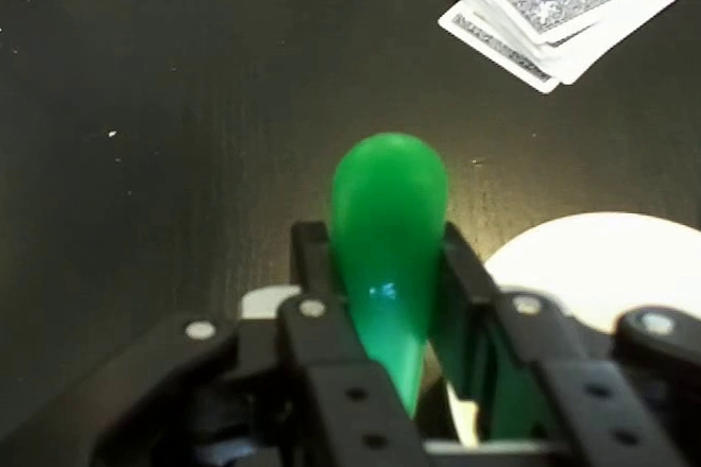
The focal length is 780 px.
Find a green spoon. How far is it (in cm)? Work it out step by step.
Pixel: (387, 218)
Endpoints: (337, 266), (435, 276)
Apparent size = √((435 − 337)² + (276 − 266)²) = 99 px
Real size ≈ 2.0 cm
Distance = focal length × real size ÷ apparent size = 780 × 2.0 ÷ 99 = 15.8 cm
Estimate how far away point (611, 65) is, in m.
0.355
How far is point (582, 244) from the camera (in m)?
0.265
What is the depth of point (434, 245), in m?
0.151
